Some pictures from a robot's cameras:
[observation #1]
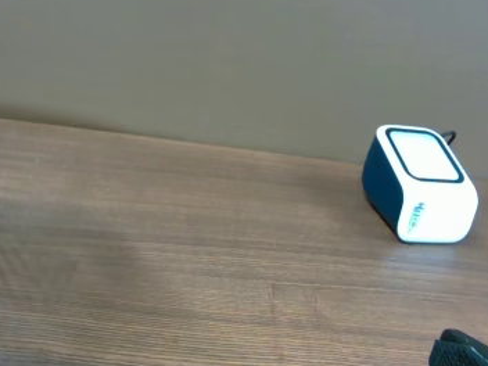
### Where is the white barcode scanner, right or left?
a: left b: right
b

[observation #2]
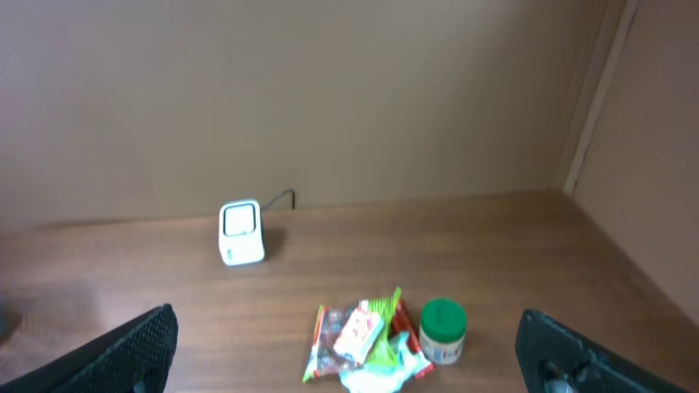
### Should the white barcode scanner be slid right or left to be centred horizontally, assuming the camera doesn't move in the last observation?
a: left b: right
b

